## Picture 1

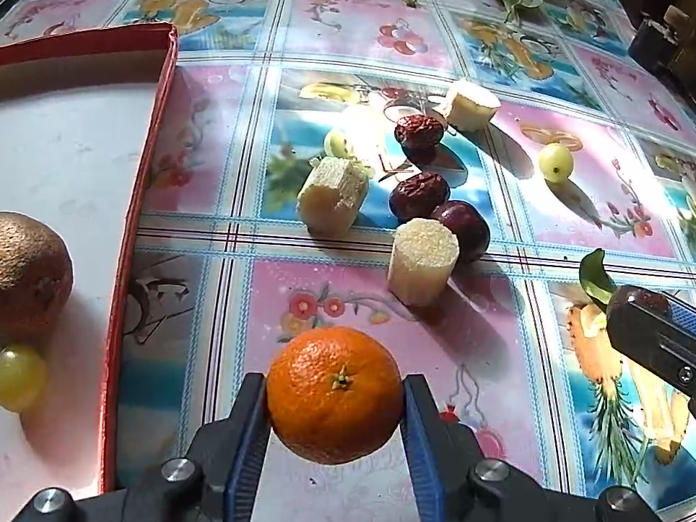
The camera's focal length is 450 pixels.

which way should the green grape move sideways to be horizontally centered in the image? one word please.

Right

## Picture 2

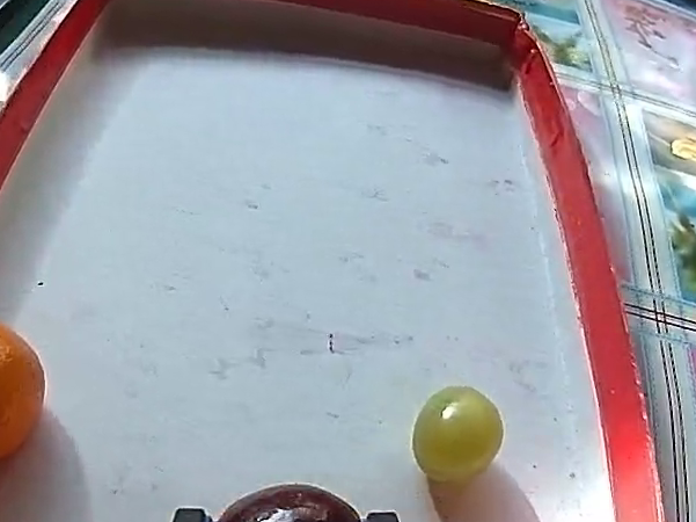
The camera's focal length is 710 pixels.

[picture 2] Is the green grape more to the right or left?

Right

